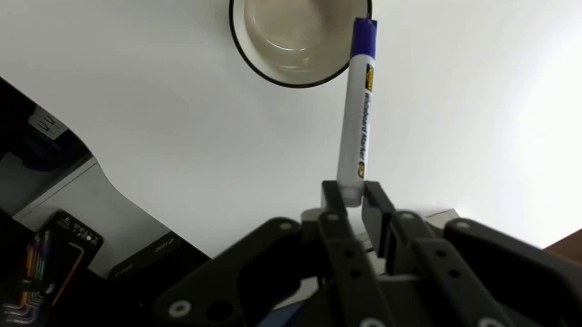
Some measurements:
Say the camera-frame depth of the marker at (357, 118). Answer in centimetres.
17.4
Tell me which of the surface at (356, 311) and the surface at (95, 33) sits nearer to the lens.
surface at (356, 311)
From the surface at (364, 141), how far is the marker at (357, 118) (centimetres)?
1.3
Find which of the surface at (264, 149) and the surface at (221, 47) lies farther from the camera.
surface at (264, 149)
